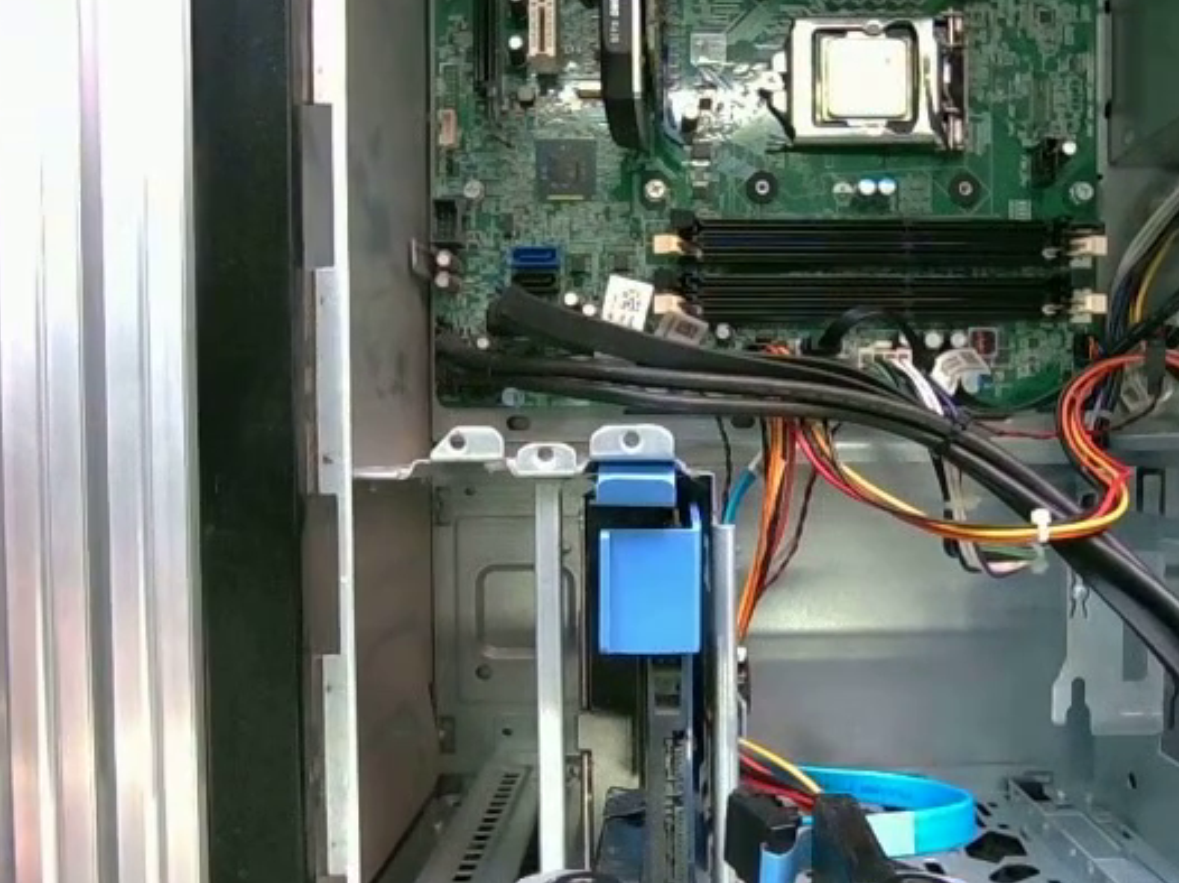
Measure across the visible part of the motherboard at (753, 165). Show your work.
Actual size ~ 24.4 cm
Opposite edges: (433, 165), (1097, 165)
Apparent size = 1097 - 433 = 664 px
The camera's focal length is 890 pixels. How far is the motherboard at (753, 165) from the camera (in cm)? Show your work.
Distance from the camera = focal length * actual size / apparent size = 890 * 24.4 / 664 = 32.7 cm
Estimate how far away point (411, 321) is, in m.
0.298
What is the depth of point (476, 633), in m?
0.339
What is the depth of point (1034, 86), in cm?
32.5
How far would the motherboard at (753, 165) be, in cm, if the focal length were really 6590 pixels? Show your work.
Distance from the camera = focal length * actual size / apparent size = 6590 * 24.4 / 664 = 242.2 cm
